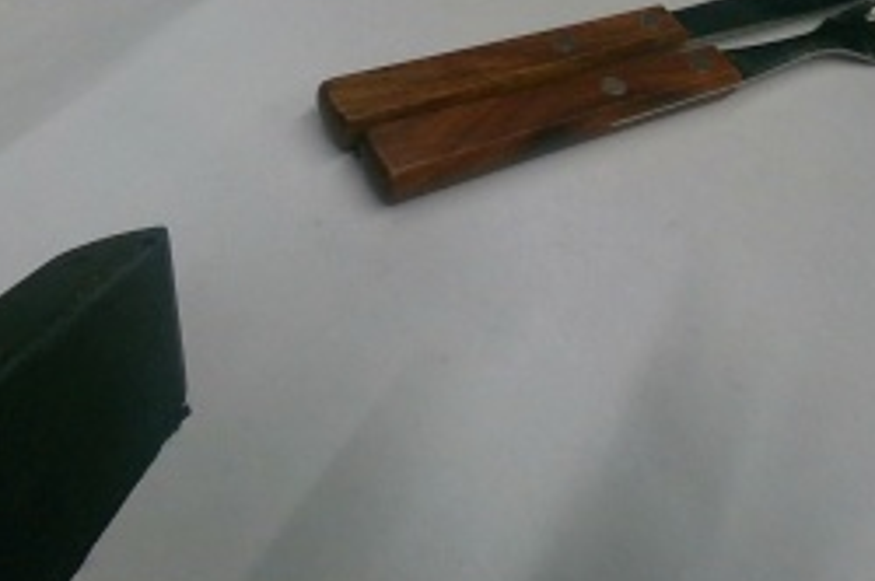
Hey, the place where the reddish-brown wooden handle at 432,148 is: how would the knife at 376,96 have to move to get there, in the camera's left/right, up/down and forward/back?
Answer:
0.013 metres right, then 0.012 metres down, then 0.006 metres back
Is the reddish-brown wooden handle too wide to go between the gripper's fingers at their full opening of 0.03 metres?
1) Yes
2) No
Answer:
2)
